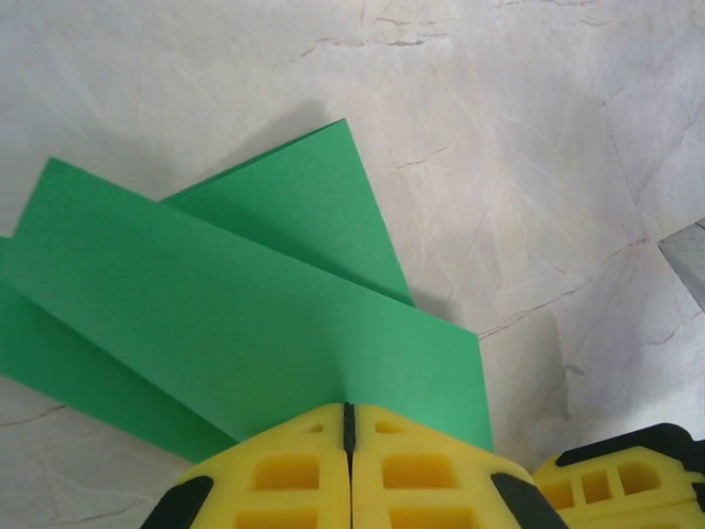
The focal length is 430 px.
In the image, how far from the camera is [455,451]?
0.07 m

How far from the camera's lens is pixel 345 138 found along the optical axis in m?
0.09

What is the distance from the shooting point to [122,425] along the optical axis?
0.08 m

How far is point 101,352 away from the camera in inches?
2.93

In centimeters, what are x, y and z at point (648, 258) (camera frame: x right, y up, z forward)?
(11.9, 0.3, 16.9)

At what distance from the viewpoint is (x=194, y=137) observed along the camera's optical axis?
79 mm

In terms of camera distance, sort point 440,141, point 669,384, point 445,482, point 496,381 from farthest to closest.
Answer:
point 669,384
point 496,381
point 440,141
point 445,482

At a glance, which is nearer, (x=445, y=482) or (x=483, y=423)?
(x=445, y=482)

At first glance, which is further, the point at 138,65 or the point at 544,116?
the point at 544,116

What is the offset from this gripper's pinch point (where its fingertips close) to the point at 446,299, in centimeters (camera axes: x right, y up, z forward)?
(2.6, 2.6, 2.4)

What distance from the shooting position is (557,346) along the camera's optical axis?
0.479ft

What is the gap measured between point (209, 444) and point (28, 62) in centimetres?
7.3

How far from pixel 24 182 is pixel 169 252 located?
24mm

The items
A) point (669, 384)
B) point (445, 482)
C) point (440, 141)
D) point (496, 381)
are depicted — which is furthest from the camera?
point (669, 384)

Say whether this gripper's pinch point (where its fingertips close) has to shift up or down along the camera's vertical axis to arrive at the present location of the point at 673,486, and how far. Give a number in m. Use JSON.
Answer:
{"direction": "down", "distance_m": 0.023}

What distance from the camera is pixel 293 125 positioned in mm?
89

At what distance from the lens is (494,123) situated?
11.7cm

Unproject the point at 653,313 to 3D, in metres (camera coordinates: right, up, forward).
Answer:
(0.128, -0.020, 0.177)

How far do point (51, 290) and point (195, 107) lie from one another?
0.130ft

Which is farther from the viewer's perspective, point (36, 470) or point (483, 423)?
point (483, 423)

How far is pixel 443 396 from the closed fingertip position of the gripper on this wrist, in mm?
32

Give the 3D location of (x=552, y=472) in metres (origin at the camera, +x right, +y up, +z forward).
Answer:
(0.068, -0.068, 0.141)

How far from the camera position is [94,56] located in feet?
0.23

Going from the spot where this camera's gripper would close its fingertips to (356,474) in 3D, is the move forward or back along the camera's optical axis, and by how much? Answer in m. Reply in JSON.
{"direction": "back", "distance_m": 0.029}

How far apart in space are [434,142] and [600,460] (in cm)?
11.0

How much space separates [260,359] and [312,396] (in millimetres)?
14

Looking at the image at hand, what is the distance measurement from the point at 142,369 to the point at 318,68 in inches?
2.66
